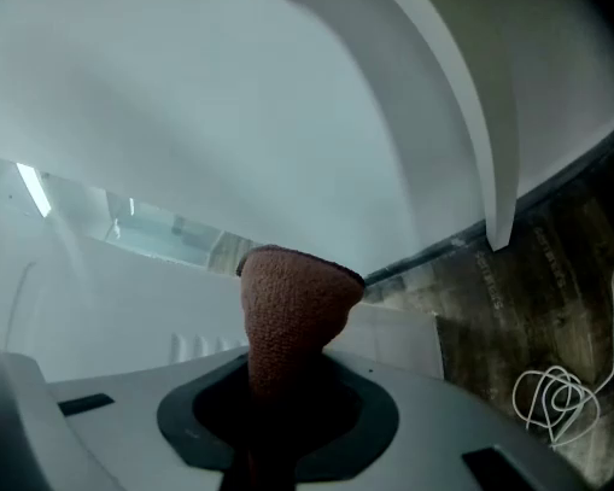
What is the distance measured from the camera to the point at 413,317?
36.6 centimetres

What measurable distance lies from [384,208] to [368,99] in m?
0.19

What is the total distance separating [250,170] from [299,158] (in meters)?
0.07

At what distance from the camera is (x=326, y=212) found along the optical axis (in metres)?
0.32

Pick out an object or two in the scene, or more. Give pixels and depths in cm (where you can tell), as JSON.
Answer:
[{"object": "brown cloth", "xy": [293, 300], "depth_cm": 7.7}, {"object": "white cable", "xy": [555, 398]}, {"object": "white dispenser wall", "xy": [193, 127], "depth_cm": 16.8}]

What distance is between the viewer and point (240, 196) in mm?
268

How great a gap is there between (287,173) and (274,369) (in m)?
0.23

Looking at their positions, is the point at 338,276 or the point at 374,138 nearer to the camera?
the point at 338,276

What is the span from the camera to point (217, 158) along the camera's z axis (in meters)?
0.21

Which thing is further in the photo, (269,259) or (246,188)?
(246,188)

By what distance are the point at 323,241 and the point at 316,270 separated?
0.32m

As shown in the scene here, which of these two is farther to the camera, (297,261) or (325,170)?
(325,170)

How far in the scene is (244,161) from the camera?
21.9 cm

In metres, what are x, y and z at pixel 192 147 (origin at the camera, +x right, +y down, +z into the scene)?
(-0.141, -0.127, 0.188)

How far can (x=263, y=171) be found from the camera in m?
0.24

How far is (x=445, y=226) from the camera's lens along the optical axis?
1.261ft

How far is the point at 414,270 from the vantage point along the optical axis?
23.50 inches

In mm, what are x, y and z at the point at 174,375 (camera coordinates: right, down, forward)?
(-53, 53, 52)
